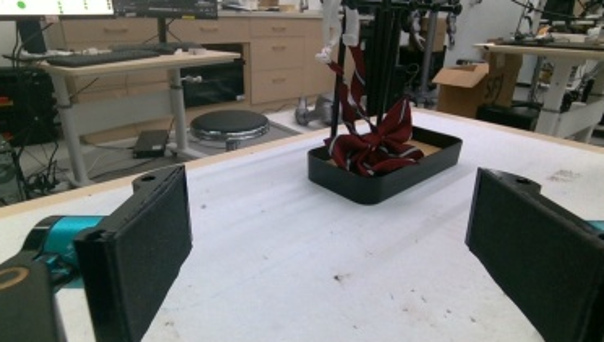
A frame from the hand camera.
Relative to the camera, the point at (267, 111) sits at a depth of 3.1m.
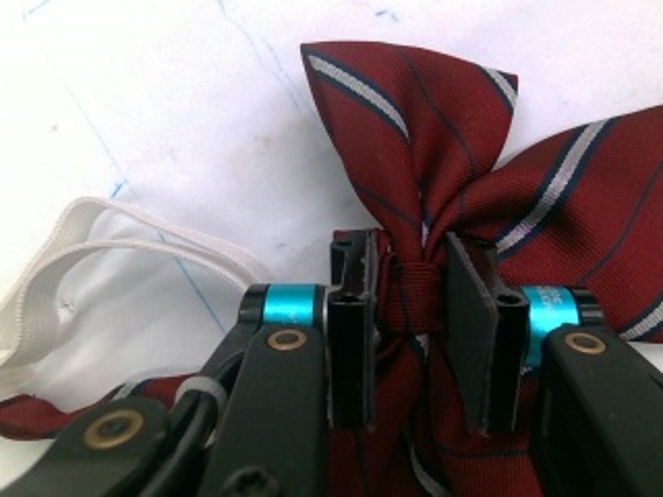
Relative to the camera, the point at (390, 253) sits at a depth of 0.1m.
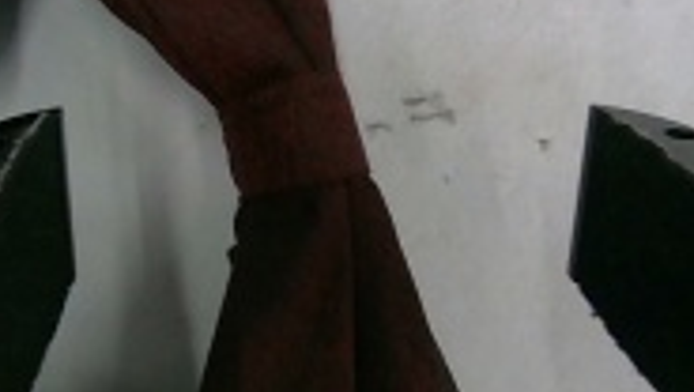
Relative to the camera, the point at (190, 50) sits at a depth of 0.1m.
